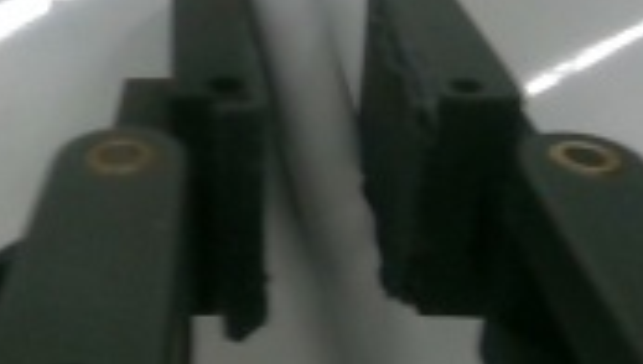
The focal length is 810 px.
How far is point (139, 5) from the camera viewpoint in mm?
102

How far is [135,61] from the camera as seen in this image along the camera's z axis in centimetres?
9.9

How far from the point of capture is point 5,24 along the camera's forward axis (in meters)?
0.099

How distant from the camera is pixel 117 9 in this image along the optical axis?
0.335 feet
